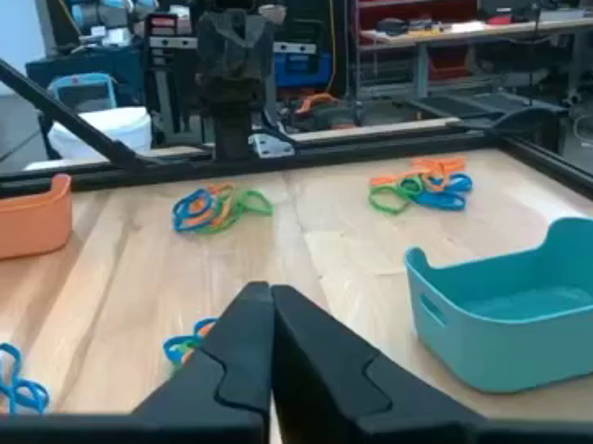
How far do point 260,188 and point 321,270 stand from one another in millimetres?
231

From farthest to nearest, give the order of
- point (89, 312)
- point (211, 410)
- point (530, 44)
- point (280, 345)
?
1. point (530, 44)
2. point (89, 312)
3. point (280, 345)
4. point (211, 410)

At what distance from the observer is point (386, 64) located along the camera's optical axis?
3.869 m

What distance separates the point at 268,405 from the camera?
0.205 ft

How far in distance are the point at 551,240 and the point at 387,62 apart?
3.659 meters

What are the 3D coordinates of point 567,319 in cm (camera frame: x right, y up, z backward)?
(14.3, -5.2, -30.5)

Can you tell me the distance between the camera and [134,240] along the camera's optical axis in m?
0.557

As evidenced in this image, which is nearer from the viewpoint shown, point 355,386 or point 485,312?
point 355,386

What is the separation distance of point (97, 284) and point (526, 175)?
0.509m

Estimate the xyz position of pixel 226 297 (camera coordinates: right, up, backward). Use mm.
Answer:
(-61, -64, -445)

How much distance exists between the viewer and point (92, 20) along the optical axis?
8.406 ft

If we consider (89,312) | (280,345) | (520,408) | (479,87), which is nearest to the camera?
(280,345)

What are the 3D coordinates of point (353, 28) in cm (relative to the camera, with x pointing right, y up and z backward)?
(40.1, 141.4, -392.9)

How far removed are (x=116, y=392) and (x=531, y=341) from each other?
252 millimetres

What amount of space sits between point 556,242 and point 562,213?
169mm

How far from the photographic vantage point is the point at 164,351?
1.245ft

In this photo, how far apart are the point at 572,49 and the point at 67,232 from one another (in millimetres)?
4079

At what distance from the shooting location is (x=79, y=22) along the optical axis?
2.554 metres

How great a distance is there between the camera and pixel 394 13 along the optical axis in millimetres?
3959

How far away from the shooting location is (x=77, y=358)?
1.232 ft

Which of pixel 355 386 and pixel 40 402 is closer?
pixel 355 386

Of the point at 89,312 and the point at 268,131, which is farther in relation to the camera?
the point at 268,131

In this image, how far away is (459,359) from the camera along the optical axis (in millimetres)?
331
